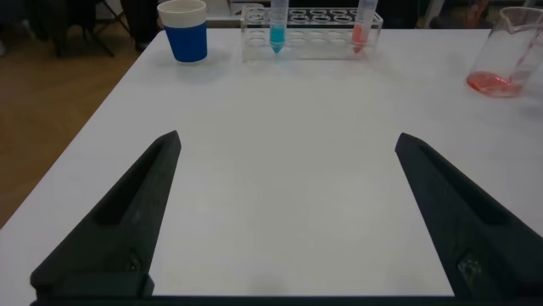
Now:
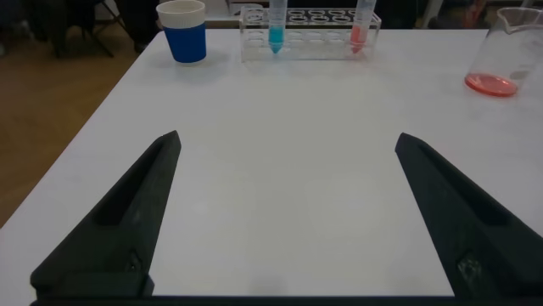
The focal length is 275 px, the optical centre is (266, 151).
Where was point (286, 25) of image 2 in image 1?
[287, 25]
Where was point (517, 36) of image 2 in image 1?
[519, 36]
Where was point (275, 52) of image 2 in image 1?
[276, 51]
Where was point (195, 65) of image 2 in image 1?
[196, 64]
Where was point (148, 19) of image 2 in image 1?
[150, 18]
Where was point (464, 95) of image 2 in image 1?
[466, 95]
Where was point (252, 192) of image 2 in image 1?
[253, 192]
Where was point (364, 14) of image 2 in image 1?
[365, 14]
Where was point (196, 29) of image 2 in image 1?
[197, 28]
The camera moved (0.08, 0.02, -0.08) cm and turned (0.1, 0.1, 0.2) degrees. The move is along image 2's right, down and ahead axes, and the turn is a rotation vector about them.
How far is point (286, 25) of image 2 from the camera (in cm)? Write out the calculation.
In image 1: (287, 25)
Lens distortion: small
Without the rotation = (287, 25) rotated by (-0.1, -0.1, -0.2) degrees = (286, 26)
Disparity in y = 26 − 25 = 1 px, too small to triangulate
Depth ≈ 48.6 cm
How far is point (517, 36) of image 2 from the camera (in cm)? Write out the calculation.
In image 1: (519, 36)
Lens distortion: small
Without the rotation = (519, 36) rotated by (-0.1, -0.1, -0.2) degrees = (518, 36)
Disparity in x = 518 − 517 = 1 px, too small to triangulate
Depth ≈ 35.6 cm
